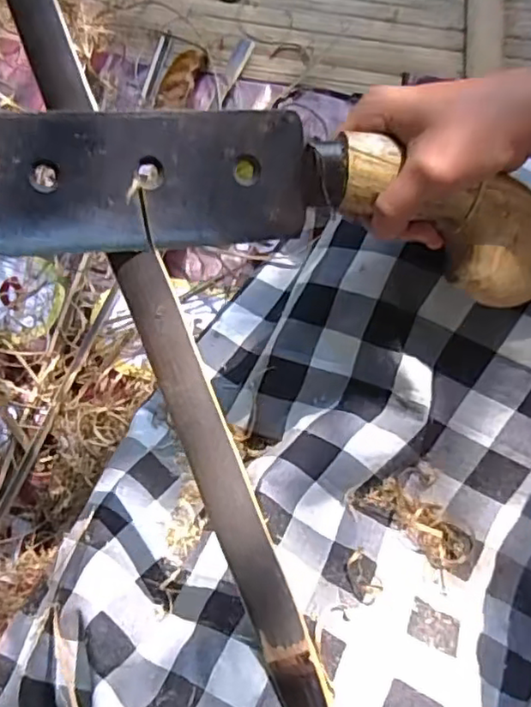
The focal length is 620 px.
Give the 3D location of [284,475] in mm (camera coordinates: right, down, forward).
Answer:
(11, 79, 400)

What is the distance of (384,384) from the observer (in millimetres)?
431

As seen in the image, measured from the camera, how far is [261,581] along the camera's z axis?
1.037 ft

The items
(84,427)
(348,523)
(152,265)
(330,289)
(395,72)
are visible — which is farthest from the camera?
(395,72)

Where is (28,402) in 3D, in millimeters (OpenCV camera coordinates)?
(-204, 42, 513)

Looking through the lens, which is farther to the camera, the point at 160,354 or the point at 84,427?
the point at 84,427

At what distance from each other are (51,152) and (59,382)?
10.33 inches

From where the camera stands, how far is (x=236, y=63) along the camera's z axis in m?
0.677

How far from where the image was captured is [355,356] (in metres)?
0.441

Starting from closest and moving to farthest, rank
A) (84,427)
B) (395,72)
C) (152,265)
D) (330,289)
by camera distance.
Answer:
1. (152,265)
2. (330,289)
3. (84,427)
4. (395,72)

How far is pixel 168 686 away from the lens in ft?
1.068

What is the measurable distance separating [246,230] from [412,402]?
166 millimetres

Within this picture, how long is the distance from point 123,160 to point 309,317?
0.182m

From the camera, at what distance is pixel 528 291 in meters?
0.401

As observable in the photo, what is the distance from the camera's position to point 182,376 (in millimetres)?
324

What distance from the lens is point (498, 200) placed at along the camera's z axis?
37.2 cm

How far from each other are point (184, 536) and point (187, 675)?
97 millimetres

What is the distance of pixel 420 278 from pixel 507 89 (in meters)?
0.125

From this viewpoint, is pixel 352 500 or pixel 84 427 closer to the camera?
pixel 352 500

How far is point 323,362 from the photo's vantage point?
446 mm

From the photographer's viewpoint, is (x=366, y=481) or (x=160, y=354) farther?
(x=366, y=481)

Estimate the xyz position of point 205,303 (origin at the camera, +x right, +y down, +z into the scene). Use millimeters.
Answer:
(-58, -46, 579)

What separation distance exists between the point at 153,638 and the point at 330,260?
0.277m
